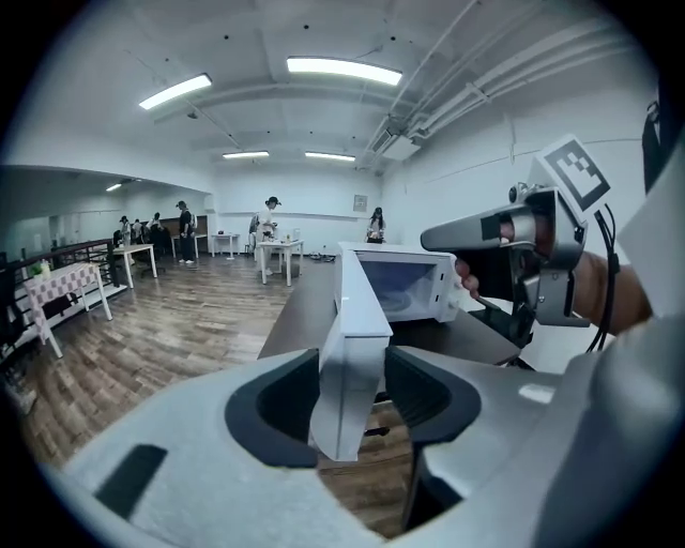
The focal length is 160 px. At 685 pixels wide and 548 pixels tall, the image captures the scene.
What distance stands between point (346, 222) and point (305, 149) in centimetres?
249.6

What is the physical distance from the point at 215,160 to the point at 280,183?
7.637 feet

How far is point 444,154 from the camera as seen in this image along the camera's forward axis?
214.8 centimetres

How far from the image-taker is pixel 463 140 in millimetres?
1691

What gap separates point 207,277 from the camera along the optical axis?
9.044ft

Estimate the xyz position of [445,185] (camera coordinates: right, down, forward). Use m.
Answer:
(1.628, -1.412, 2.234)

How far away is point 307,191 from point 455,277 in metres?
5.107

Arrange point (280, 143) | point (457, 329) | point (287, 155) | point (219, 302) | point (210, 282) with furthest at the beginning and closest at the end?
point (287, 155) → point (280, 143) → point (210, 282) → point (219, 302) → point (457, 329)

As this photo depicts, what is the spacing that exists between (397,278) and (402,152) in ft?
11.417

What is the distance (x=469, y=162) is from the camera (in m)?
1.694

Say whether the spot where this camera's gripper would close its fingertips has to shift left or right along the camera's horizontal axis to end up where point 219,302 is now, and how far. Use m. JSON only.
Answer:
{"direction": "left", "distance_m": 1.846}

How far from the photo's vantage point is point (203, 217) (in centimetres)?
428.4

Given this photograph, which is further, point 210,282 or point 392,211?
point 392,211

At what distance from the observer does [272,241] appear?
2.810 m

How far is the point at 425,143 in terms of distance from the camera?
259.6 centimetres

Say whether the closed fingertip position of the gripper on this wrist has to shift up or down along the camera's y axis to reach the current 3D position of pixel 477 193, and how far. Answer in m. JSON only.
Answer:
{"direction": "up", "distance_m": 1.083}

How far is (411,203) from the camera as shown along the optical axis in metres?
3.284

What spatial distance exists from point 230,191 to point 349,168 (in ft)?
12.662

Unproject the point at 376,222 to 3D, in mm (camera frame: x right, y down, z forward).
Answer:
(710, -1187, 3758)

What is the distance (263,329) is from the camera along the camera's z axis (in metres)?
1.585

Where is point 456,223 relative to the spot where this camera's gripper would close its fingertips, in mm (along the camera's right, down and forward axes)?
(90, -97, 15)

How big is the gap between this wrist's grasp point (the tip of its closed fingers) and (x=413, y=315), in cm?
49.4

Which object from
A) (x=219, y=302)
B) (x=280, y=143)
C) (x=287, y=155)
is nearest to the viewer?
(x=219, y=302)

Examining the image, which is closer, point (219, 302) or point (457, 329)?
point (457, 329)

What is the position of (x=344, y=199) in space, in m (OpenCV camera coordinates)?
(-0.082, -2.302, 4.920)

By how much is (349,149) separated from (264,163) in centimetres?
262.0

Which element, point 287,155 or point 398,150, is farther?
point 287,155
